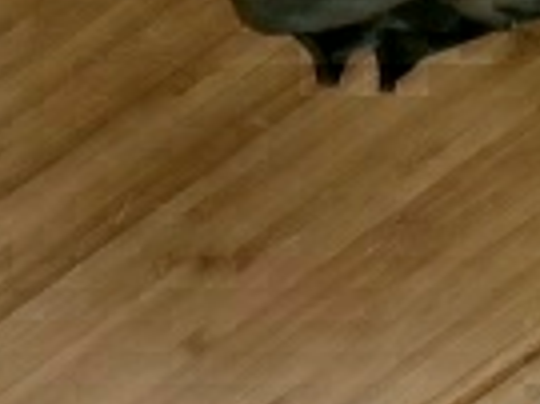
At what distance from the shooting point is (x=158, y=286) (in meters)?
0.436

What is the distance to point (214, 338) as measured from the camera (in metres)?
0.434

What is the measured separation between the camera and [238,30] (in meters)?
0.455

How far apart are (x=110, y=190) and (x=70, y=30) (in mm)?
62

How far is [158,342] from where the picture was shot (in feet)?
1.419

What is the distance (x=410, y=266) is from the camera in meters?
0.442

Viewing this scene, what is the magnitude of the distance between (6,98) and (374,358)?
16.2 centimetres

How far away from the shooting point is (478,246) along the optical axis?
0.444 metres

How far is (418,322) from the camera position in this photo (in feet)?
1.435

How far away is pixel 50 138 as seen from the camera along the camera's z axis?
0.445 m

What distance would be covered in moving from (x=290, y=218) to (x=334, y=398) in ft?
0.215

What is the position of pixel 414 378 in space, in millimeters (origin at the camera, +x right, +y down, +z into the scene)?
(50, 61, 433)

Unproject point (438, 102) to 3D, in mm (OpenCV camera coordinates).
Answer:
(60, -35, 453)

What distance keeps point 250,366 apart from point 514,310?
0.307 feet

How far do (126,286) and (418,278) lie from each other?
0.103 metres

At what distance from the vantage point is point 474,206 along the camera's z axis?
1.464 feet

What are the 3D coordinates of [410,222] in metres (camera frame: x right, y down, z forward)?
(0.049, 0.007, 0.445)
